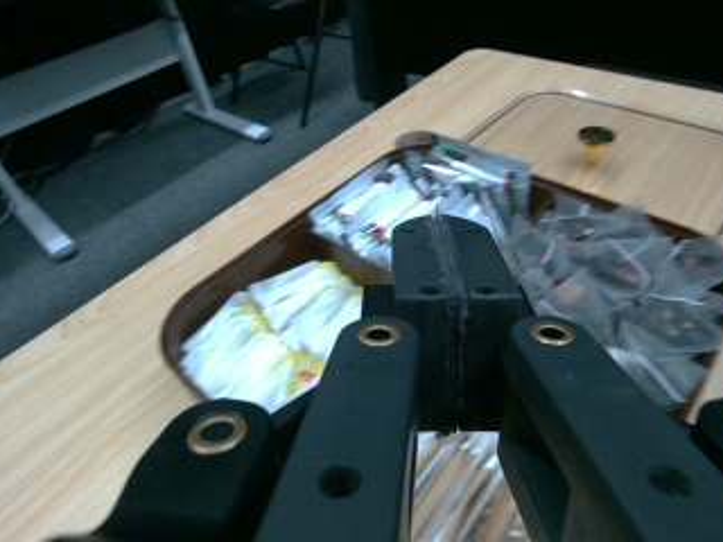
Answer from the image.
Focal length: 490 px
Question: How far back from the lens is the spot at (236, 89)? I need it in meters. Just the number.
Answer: 2.32

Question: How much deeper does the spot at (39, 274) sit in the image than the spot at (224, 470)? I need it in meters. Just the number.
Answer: 1.53

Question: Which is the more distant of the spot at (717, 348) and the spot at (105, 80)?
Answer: spot at (105, 80)

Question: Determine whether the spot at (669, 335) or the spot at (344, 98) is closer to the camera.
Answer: spot at (669, 335)

